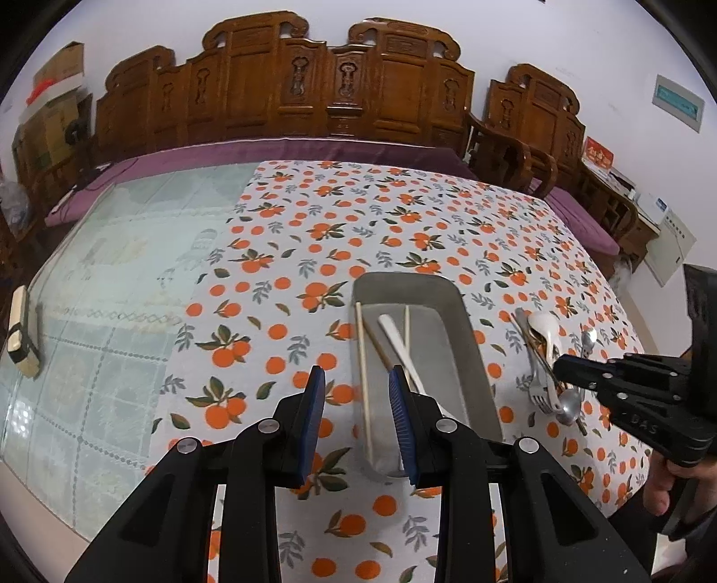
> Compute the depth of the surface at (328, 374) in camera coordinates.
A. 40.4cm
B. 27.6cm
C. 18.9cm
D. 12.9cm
B. 27.6cm
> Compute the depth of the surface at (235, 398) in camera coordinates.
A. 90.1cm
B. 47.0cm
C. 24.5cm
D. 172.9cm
C. 24.5cm
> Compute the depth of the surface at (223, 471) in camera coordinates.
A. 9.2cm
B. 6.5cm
B. 6.5cm
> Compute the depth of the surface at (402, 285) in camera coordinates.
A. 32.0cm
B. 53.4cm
A. 32.0cm
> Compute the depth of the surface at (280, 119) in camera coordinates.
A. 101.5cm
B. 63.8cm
A. 101.5cm
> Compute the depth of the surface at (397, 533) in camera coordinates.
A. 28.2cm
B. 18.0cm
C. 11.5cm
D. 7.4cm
B. 18.0cm
